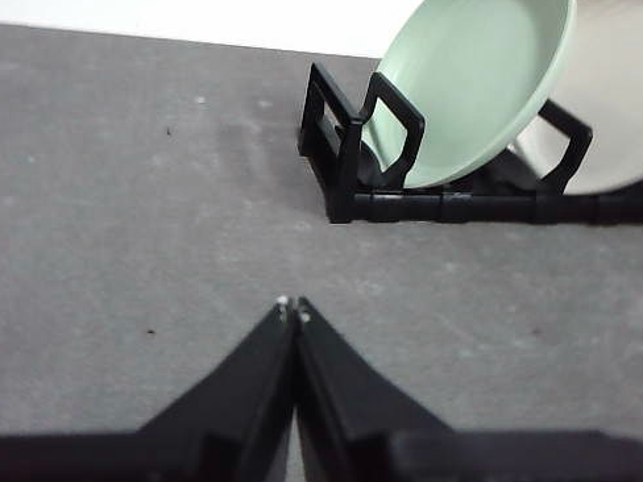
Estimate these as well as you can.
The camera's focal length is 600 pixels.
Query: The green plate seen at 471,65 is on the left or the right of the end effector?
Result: right
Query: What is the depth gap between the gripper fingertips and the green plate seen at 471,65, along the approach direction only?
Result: about 0.360 metres
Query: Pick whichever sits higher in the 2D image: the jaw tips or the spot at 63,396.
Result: the jaw tips
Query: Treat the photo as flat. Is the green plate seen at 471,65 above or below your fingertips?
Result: above
